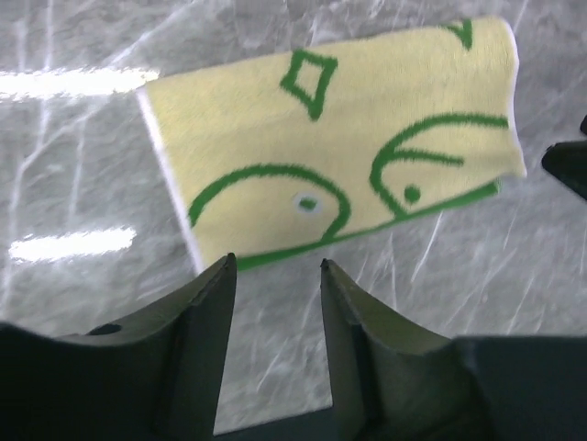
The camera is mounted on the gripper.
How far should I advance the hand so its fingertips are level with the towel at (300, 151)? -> I'd say 0.100 m.
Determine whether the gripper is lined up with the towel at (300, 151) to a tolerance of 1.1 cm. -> no
